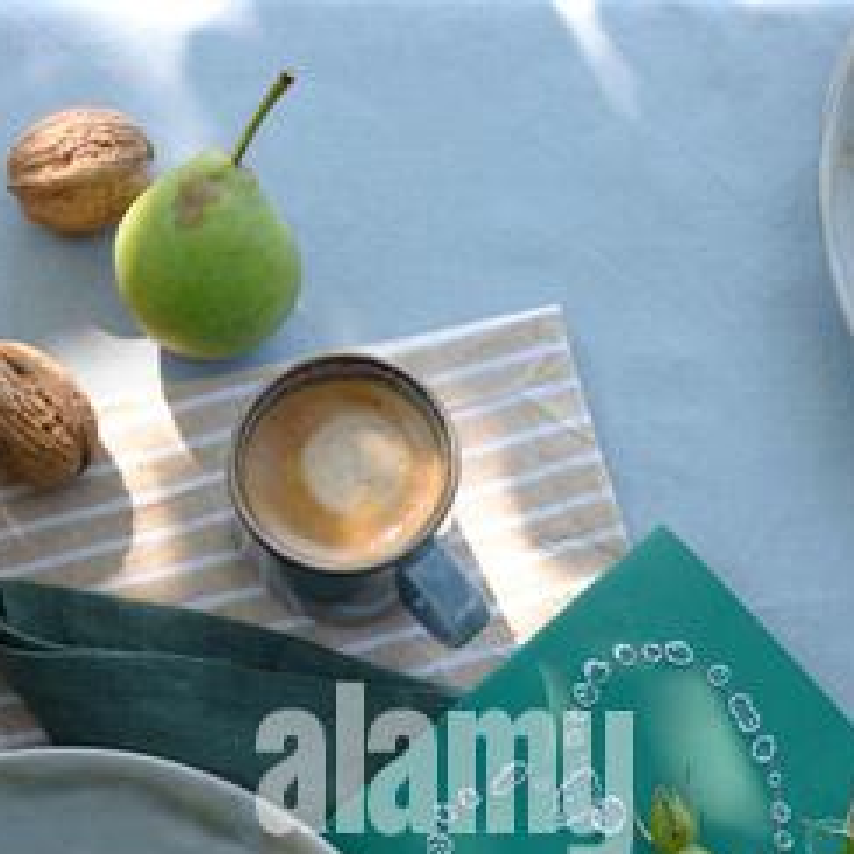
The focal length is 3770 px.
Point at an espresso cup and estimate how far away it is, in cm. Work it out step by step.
Location: (355, 491)
Opposite edges: (285, 372), (449, 642)
Apparent size = √((449 - 285)² + (642 - 372)²) = 316 px
Actual size ≈ 10.1 cm
Depth = focal length · actual size / apparent size = 3770 · 10.1 / 316 = 120.5 cm
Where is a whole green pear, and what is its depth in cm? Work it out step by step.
Location: (208, 253)
Opposite edges: (194, 358), (281, 75)
Apparent size = √((281 - 194)² + (358 - 75)²) = 296 px
Actual size ≈ 9.3 cm
Depth = focal length · actual size / apparent size = 3770 · 9.3 / 296 = 118.4 cm
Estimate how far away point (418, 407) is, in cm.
120.0
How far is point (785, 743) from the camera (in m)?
1.221
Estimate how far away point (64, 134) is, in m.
1.208
